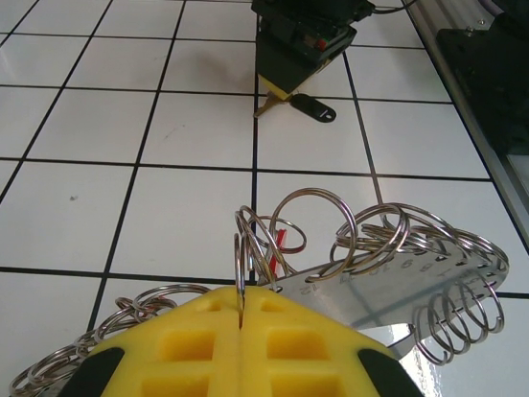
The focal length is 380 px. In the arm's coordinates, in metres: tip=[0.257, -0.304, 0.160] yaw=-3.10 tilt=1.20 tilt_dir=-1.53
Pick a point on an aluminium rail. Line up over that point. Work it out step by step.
Aluminium rail: pixel (442, 59)
Where the gripper would land: below the picture
Offset right in the picture ≈ 0.232 m
Offset up in the picture ≈ 0.345 m
Picture right, in the arm's axes = (cos(yaw), sin(yaw)) = (cos(-3.10), sin(-3.10)) = (-0.999, -0.042)
Picture up, in the arm's axes = (-sin(yaw), cos(yaw)) = (0.042, -0.999)
Move = offset right · picture right + offset up · picture up = 0.232 · (-0.999, -0.042) + 0.345 · (0.042, -0.999) = (-0.217, -0.354) m
Goal = tip + move = (0.257, -0.304) + (-0.217, -0.354) = (0.040, -0.658) m
Distance to move = √((-0.217)² + (-0.354)²) = 0.415 m
Already lined up (within 0.02 m)? 0.415 ≥ 0.02, so no
